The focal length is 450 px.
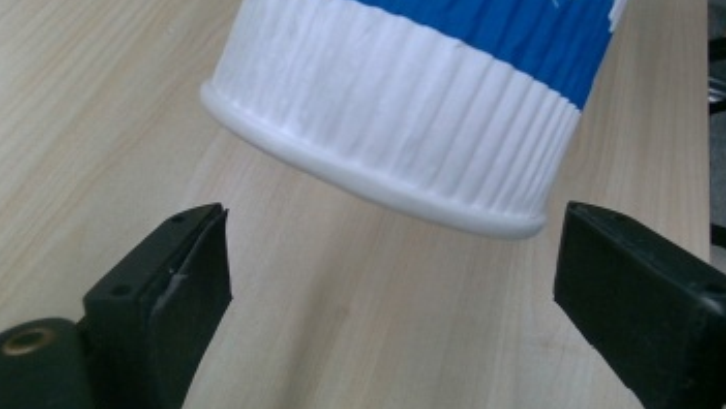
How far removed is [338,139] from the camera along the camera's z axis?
0.248 ft

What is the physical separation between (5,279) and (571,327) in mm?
223

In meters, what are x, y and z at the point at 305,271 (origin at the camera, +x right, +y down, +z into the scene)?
(-0.023, 0.027, 0.181)

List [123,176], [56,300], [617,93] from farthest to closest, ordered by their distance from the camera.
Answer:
[617,93]
[123,176]
[56,300]

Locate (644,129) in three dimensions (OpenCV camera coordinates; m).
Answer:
(0.149, -0.040, 0.241)

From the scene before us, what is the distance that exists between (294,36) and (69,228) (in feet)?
0.490

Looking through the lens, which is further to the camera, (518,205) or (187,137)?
(187,137)

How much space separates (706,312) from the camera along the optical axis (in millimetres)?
56

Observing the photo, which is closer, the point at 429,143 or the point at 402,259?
the point at 429,143

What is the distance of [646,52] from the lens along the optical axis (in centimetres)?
26.6

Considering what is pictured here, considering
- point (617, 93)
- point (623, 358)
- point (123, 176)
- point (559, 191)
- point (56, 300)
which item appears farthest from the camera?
point (617, 93)

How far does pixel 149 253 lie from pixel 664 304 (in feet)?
0.261

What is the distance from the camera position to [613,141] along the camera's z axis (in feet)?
0.767

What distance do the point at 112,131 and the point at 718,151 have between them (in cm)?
147.8

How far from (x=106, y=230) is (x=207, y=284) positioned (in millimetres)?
115

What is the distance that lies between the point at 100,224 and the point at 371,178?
14.8 cm

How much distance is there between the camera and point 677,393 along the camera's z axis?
0.198 feet

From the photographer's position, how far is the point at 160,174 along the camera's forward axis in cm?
18.9

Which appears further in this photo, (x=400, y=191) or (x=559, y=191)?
(x=559, y=191)

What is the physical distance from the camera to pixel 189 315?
7.9 cm

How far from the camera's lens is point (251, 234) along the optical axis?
185 millimetres

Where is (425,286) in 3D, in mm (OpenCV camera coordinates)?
(25, 34, 186)

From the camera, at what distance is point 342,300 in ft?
0.588
